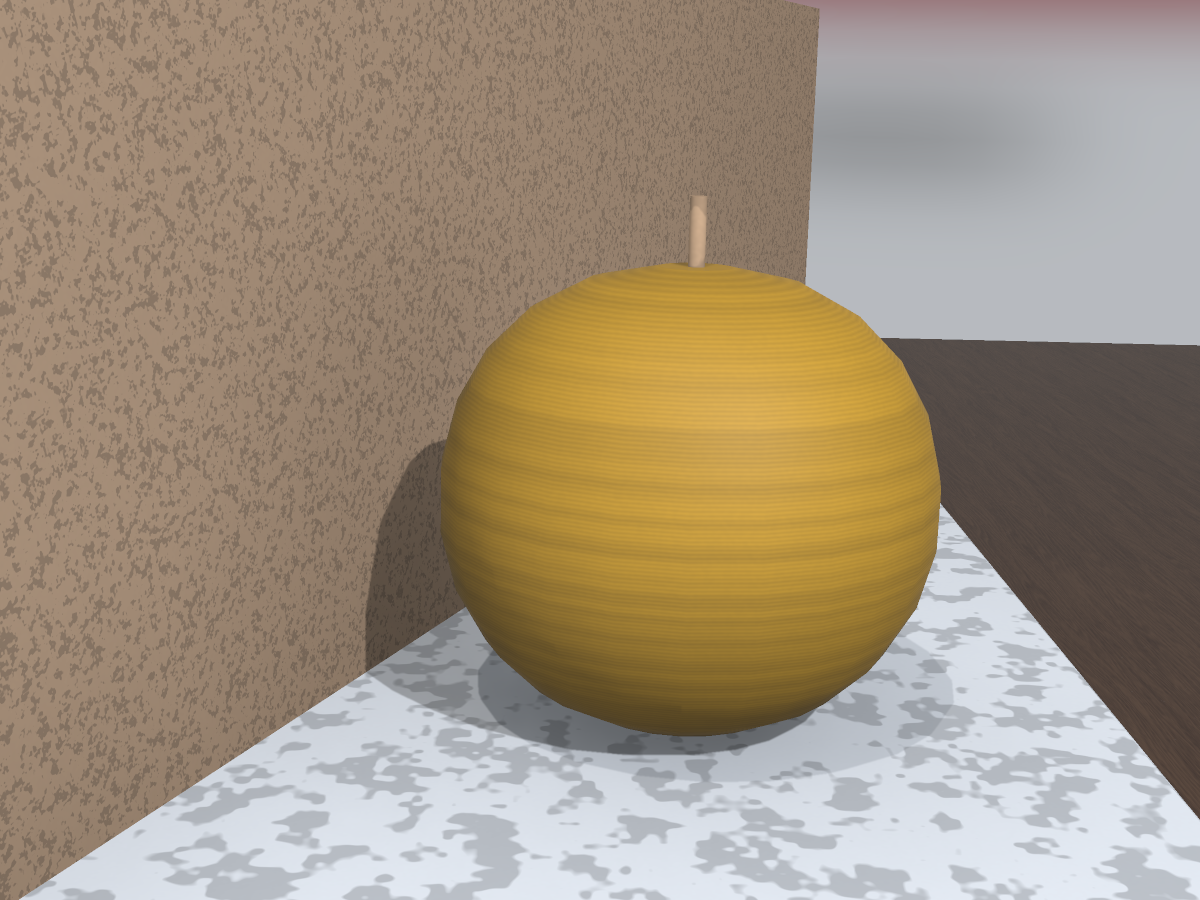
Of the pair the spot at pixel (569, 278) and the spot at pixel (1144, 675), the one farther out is the spot at pixel (1144, 675).
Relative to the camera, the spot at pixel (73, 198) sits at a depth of 181 millimetres.
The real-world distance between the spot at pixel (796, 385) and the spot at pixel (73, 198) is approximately 92 millimetres.
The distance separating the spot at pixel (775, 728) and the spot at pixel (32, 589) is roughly 112 millimetres.
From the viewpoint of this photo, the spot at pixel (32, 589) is 181 millimetres away.
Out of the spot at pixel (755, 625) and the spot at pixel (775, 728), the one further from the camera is the spot at pixel (775, 728).
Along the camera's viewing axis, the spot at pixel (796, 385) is 207 millimetres out.
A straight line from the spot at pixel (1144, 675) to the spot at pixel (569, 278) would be 1955 millimetres long.
